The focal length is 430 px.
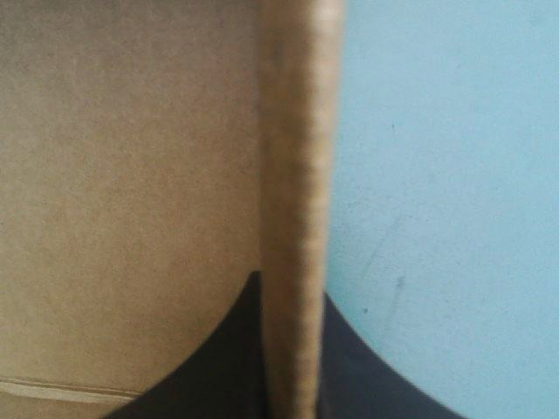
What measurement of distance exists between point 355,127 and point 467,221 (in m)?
0.130

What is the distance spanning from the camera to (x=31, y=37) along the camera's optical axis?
145 millimetres

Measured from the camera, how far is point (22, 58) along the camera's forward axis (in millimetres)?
147

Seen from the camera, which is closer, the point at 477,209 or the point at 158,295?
the point at 158,295

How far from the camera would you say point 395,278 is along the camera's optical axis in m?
0.373

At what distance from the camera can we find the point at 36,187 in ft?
0.518

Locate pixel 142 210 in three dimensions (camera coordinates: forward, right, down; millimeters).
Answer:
(159, -50, 8)

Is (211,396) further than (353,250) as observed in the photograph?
No

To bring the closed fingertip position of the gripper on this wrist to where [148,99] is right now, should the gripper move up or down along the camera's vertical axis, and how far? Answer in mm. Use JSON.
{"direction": "up", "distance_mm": 63}

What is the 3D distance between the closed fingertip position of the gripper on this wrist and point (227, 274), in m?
0.045

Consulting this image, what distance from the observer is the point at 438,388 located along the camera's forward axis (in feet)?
1.142

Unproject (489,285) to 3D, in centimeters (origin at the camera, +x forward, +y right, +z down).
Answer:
(36.4, 17.6, 8.1)

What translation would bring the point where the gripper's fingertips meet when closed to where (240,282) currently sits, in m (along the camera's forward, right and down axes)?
(0.040, -0.016, 0.003)

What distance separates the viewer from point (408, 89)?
41.4 cm

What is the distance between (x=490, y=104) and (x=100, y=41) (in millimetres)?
364

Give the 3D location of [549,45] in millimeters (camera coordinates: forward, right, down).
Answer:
(410, 255, -135)

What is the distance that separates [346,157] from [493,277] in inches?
6.34

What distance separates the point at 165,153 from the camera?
0.503 feet

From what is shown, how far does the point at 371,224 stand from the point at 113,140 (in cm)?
27.7

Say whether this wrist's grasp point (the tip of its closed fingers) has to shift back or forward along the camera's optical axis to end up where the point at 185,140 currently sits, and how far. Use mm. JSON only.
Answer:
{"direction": "forward", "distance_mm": 30}

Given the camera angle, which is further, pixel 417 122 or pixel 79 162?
pixel 417 122

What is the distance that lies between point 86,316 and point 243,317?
0.107m

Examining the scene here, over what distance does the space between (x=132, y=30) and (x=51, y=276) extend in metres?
0.097

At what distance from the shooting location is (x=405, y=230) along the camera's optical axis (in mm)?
382

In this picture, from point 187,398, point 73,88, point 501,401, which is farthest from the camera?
point 501,401

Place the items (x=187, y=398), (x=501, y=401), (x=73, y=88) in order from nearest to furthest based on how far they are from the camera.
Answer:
(x=187, y=398) < (x=73, y=88) < (x=501, y=401)

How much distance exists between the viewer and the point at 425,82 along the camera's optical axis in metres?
0.414
